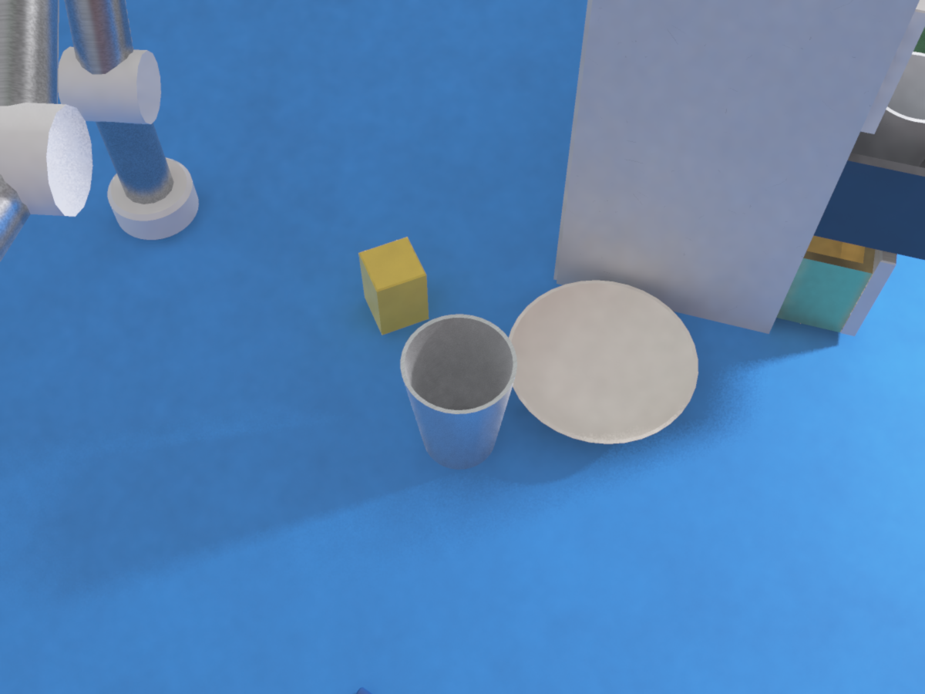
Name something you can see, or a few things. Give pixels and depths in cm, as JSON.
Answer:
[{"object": "cup", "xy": [459, 381], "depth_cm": 83.1}, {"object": "bowl", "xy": [603, 362], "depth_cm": 87.9}]

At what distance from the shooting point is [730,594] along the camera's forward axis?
77.6cm

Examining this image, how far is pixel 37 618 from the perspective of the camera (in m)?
0.767

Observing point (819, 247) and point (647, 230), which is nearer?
point (647, 230)

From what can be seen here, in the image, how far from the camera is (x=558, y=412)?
0.848m

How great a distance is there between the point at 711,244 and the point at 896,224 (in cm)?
13.5

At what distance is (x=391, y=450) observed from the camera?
2.755ft

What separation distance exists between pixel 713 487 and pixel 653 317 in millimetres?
152

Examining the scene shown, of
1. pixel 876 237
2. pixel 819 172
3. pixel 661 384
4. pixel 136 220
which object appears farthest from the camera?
pixel 136 220

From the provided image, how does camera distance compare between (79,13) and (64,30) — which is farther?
(64,30)

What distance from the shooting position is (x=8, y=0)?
0.549 m

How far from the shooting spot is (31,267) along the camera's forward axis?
3.076 feet

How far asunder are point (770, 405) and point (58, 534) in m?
0.575

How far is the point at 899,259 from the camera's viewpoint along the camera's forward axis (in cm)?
94.1

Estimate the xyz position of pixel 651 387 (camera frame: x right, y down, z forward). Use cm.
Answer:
(15.6, 3.3, 86.4)

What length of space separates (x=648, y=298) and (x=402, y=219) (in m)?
0.242

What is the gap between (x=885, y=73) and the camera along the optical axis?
2.128ft

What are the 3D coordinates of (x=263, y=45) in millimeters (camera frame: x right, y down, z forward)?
(-208, -314, 1091)
